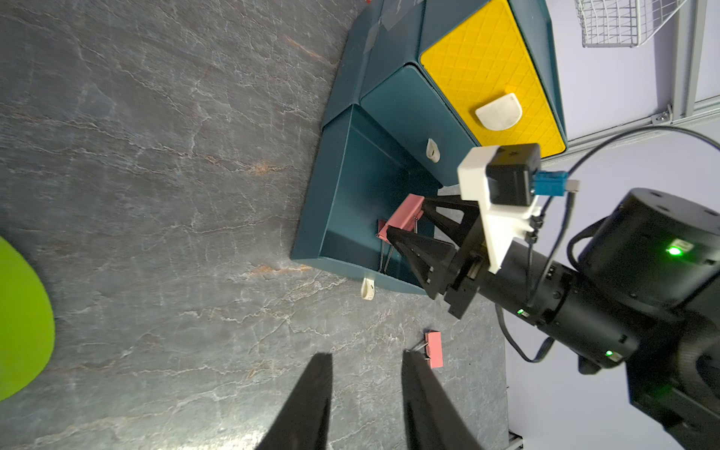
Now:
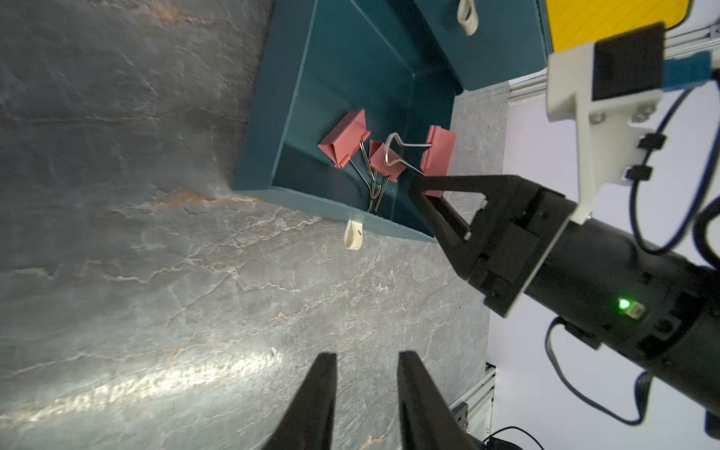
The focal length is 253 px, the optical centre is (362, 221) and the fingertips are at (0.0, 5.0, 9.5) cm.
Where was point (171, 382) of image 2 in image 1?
[247, 394]
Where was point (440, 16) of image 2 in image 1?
[417, 150]
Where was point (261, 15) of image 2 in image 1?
[309, 158]
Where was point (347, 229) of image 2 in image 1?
[363, 285]
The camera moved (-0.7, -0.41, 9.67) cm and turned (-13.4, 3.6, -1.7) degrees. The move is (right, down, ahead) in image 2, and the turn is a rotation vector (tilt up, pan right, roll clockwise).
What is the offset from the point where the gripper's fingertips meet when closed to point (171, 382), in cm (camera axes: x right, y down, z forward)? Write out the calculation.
Same point in image 1: (247, 394)
Lens distortion: small
Without the rotation = (247, 394) rotated by (13.4, -3.6, 1.7) degrees = (238, 318)
Parallax in x = 238 - 171 = 67 px
Pixels from centre = 238 - 362 = -124 px
Depth = (focal length · move right - pixels from centre · move ahead) / parallax = (253 · (-0.7) - (-124) · 9.67) / 67 = (-177.1 - (-1199.08)) / 67 = 1021.98 / 67 = 15.3 cm
Right of the camera ≈ -11.7 cm
Down from the camera ≈ 9.2 cm
Offset = (right, down, depth) - fingertips = (-11.7, 9.2, 15.3) - (0.0, 5.0, 9.5) = (-11.7, 4.2, 5.8) cm
Would the fingertips close on that exact spot? no
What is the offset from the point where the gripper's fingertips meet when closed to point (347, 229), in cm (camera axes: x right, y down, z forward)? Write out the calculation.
Same point in image 1: (363, 285)
Lens distortion: small
Without the rotation = (363, 285) rotated by (13.4, -3.6, 1.7) degrees = (346, 224)
Parallax in y = 224 - 229 = -5 px, too small to triangulate
Depth by eye ≈ 21.2 cm
Right of the camera = (x - centre x) · depth / focal length = (347 - 362) · 21.2 / 253 = -1.3 cm
Down from the camera = (y - centre y) · depth / focal length = (229 - 221) · 21.2 / 253 = 0.7 cm
Offset = (right, down, depth) - fingertips = (-1.3, 0.7, 21.2) - (0.0, 5.0, 9.5) = (-1.3, -4.3, 11.7) cm
Would the fingertips close on that exact spot? no
